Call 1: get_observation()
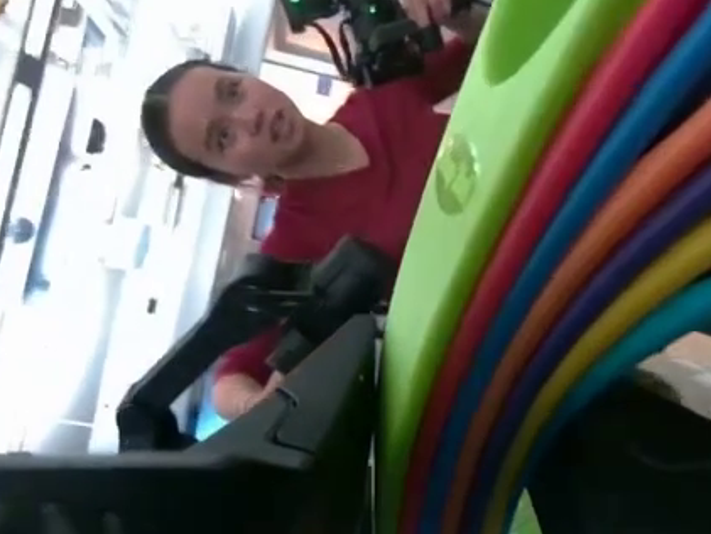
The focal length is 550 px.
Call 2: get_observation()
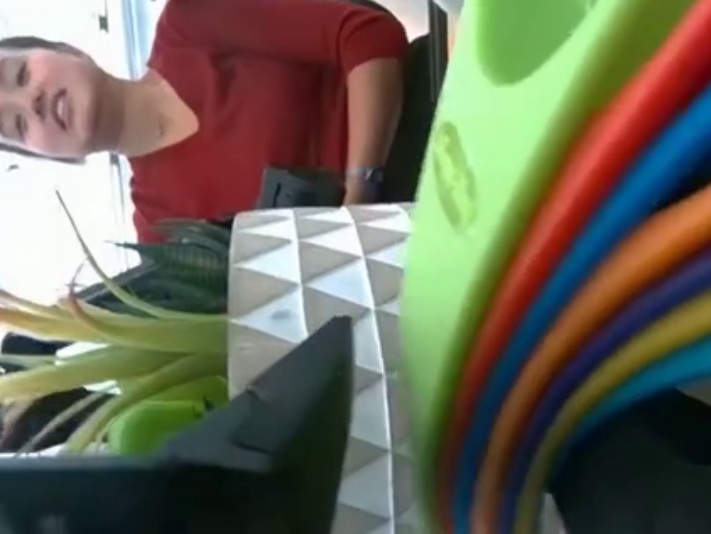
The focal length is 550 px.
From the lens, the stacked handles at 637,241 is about 50 mm away.
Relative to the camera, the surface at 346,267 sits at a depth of 147 mm.
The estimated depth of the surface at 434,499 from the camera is 85 mm.
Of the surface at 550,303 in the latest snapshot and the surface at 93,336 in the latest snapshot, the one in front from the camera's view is the surface at 550,303 in the latest snapshot.
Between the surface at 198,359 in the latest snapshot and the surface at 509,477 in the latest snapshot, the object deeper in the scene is the surface at 198,359 in the latest snapshot.
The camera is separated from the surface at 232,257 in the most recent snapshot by 151 mm.
